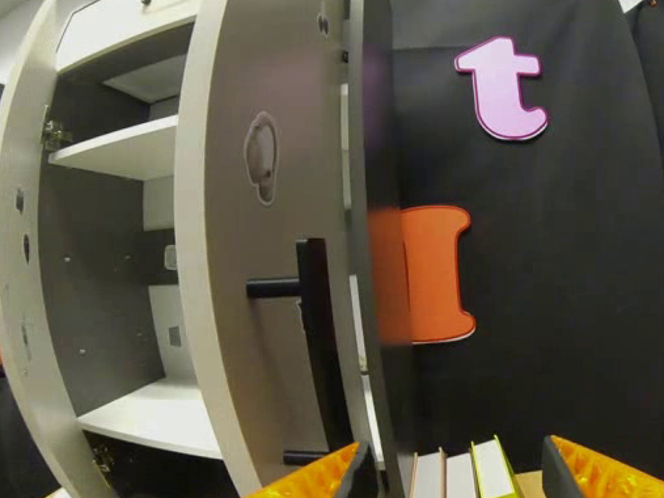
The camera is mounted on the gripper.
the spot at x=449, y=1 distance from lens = 782 mm
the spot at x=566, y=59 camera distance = 717 mm
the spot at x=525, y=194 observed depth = 695 mm
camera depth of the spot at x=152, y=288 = 699 mm
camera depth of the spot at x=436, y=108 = 738 mm
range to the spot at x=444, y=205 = 717 mm
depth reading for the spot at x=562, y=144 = 695 mm
